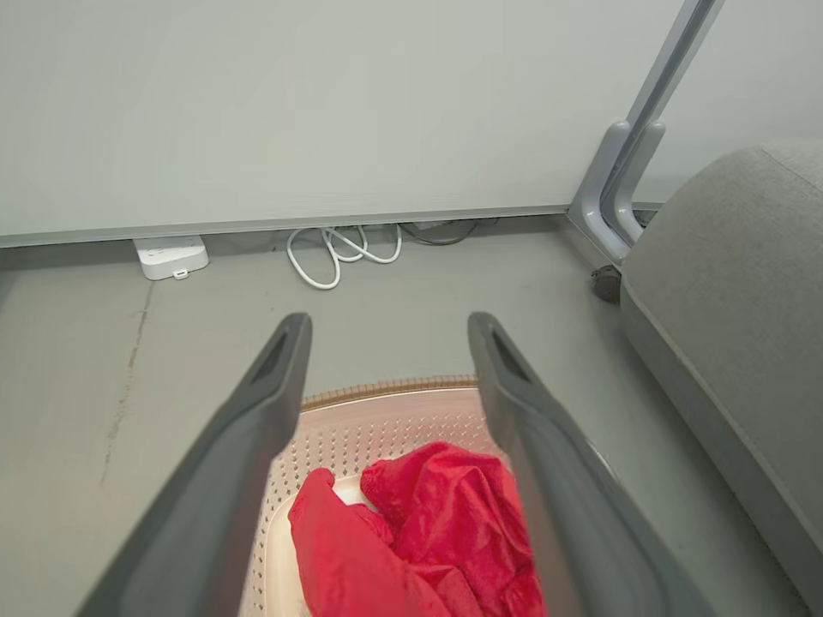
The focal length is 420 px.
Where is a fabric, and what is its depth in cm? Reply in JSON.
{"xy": [787, 268], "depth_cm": 37.4}
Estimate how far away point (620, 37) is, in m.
0.563
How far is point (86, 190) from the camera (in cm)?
52.5
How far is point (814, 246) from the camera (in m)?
0.357
